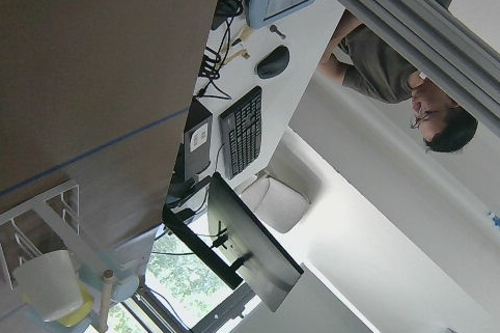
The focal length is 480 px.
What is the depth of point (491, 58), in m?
0.496
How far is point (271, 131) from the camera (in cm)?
166.3
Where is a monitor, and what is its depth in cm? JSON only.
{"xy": [250, 248], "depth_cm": 121.9}
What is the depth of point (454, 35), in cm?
50.1
